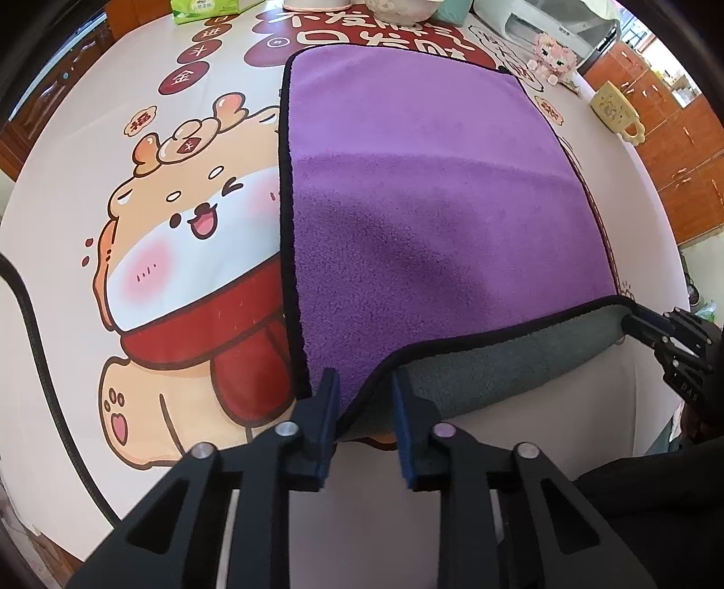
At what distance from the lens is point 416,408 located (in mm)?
89

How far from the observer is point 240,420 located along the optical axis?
0.12 meters

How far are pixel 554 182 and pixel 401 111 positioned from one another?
15.2 centimetres

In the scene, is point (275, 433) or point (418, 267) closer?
point (275, 433)

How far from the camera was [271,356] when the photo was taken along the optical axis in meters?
0.13

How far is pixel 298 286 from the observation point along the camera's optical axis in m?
0.14

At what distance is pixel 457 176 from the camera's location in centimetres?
16.6

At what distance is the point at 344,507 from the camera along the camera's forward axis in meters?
0.12

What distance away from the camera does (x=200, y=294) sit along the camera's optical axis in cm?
13.2

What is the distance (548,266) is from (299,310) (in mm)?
172

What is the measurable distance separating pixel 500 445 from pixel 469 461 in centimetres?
10.9

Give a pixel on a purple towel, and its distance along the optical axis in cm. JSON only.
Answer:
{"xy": [407, 181], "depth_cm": 15.8}

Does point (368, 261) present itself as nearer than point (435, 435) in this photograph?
No

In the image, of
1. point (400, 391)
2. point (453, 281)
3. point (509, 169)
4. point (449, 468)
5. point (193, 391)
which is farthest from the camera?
point (509, 169)

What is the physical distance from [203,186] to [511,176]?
22.2cm

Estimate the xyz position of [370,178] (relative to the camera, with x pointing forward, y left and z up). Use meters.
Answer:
(0.154, -0.006, 0.077)

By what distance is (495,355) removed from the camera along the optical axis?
13.6 centimetres

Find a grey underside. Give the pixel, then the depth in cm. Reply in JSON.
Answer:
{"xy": [498, 367], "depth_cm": 13.5}

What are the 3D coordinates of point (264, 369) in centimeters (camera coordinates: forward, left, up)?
(13.1, 4.7, -3.1)
